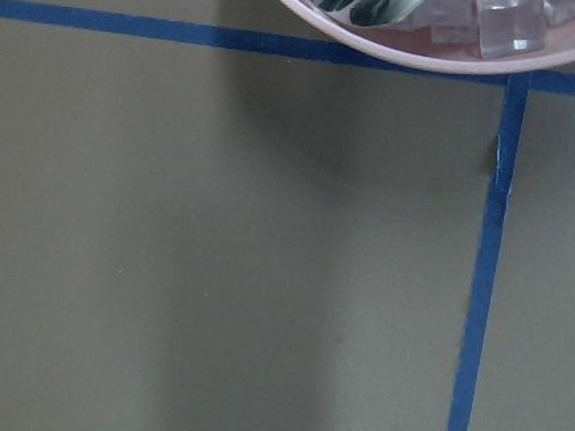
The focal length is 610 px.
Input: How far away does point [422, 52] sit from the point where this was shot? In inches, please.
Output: Roughly 9.4 in.
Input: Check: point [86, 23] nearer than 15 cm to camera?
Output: No.
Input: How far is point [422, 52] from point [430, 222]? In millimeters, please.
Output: Roughly 90 mm.
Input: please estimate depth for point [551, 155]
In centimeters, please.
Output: Roughly 28.6 cm.
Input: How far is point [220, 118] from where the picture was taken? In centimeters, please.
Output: Roughly 30.5 cm.
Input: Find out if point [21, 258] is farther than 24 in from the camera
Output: No.
